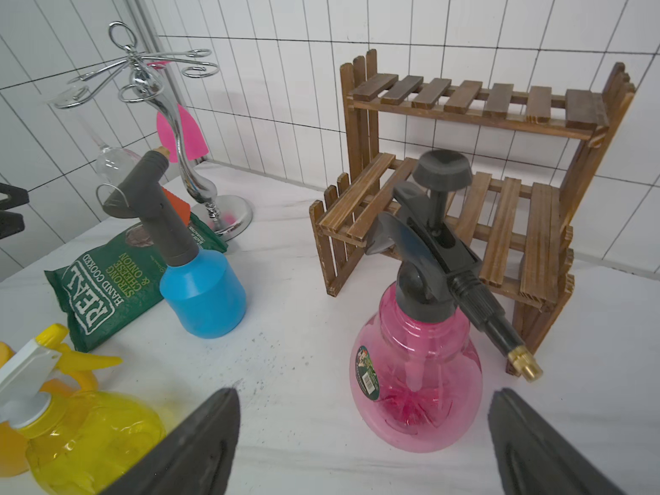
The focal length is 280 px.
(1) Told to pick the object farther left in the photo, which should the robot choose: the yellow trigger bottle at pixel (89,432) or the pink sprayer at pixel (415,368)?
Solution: the yellow trigger bottle
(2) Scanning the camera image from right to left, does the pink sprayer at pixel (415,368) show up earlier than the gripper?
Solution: yes
